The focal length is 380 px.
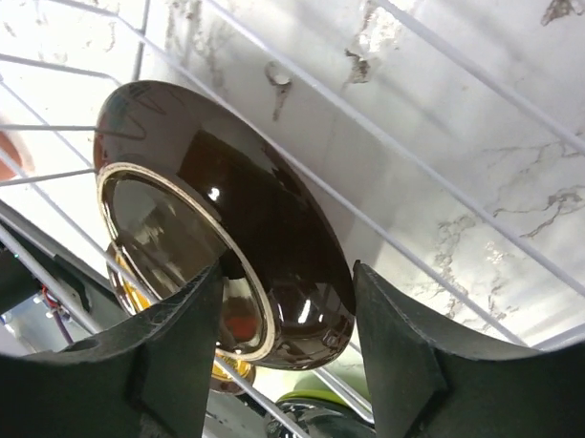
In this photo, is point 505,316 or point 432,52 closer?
point 432,52

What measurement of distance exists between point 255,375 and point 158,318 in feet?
0.71

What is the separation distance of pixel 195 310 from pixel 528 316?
127 mm

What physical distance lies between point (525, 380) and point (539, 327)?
4.88 inches

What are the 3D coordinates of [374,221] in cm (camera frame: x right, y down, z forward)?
(3.6, 0.1, 16.3)

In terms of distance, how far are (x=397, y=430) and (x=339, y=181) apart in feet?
0.33

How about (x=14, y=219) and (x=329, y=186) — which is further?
(x=14, y=219)

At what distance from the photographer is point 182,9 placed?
162mm

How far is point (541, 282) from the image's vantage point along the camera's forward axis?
0.14 meters

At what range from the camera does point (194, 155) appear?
0.13 metres

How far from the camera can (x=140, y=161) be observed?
0.456 feet

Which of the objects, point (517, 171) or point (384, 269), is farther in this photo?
point (384, 269)

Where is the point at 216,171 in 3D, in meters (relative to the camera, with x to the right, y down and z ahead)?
(-0.026, -0.016, 0.126)

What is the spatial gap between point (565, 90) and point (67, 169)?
320 mm

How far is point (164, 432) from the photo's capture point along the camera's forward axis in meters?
0.08

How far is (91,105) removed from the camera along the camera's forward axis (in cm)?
23.4

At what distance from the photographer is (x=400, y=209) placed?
0.15 m

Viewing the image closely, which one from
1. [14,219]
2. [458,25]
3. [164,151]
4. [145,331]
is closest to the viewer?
[145,331]

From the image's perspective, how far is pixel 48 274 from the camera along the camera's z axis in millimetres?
429

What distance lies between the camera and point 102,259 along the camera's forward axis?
0.35 meters

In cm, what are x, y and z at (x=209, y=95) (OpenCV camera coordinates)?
(-4.0, -5.9, 17.9)

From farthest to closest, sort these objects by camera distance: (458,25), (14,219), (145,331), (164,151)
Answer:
1. (14,219)
2. (164,151)
3. (458,25)
4. (145,331)

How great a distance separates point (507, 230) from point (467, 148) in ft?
0.11
